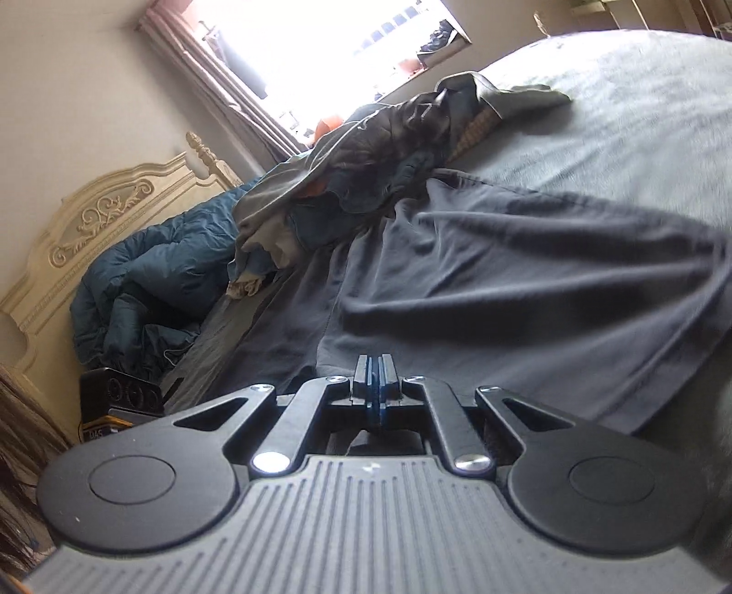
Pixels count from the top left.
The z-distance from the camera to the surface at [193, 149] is 6.3 ft.
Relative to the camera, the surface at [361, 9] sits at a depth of 7.0 ft.
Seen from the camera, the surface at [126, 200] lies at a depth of 4.5 ft.
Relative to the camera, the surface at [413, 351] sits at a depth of 0.8 ft.
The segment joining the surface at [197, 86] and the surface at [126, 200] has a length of 4.1 ft.
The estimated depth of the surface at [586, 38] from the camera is 2.3 ft.
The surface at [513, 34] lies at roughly 5.2 ft from the camera.
